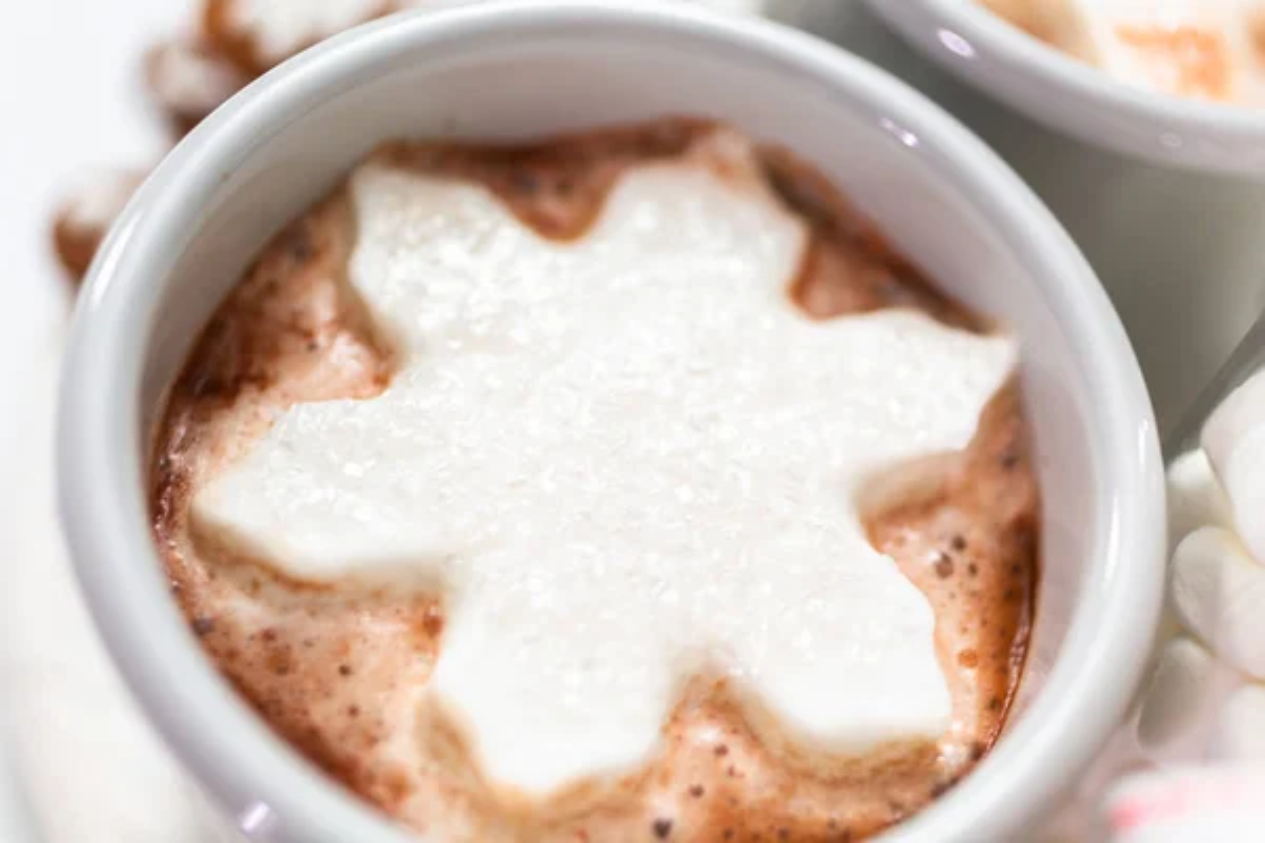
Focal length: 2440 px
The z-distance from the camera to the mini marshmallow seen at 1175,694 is 196 millimeters.
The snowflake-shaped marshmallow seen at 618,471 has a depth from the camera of 183 millimeters.
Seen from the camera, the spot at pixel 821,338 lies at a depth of 193 millimeters.
